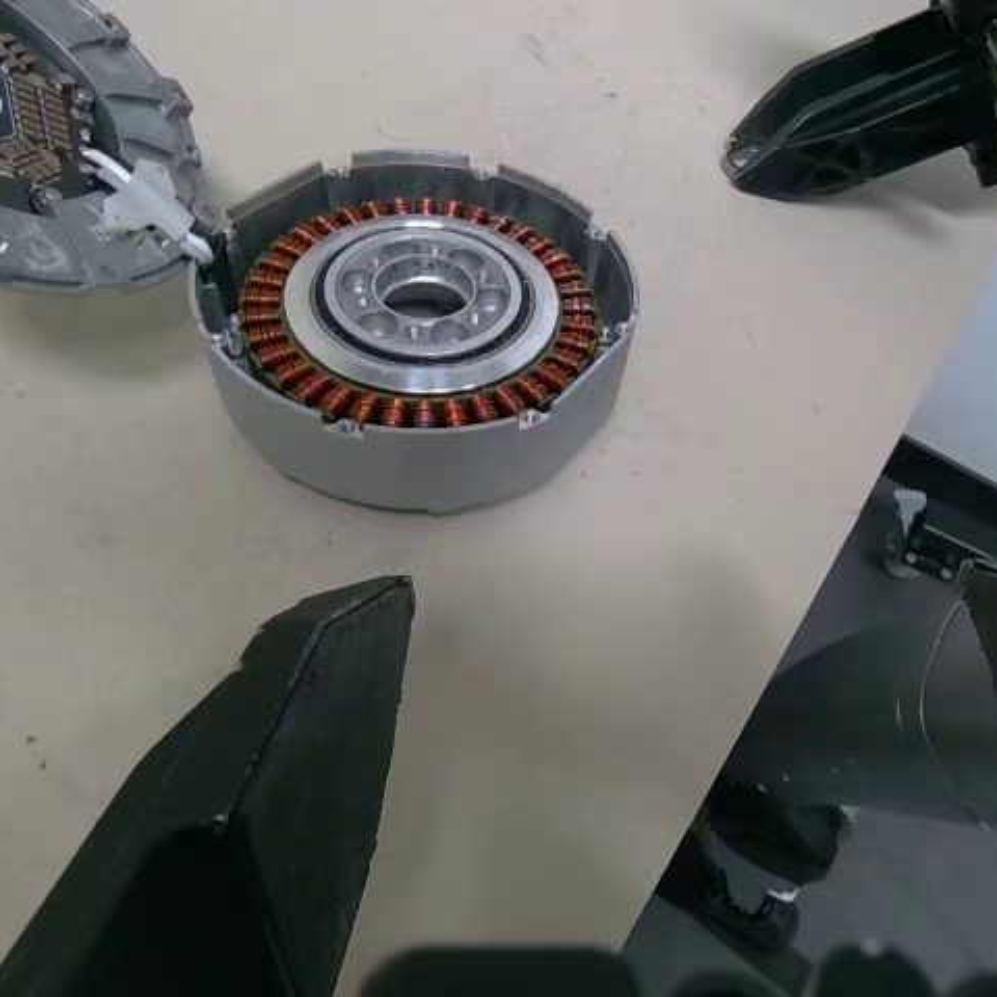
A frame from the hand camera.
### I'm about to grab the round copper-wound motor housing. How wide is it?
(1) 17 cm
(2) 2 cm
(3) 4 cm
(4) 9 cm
4

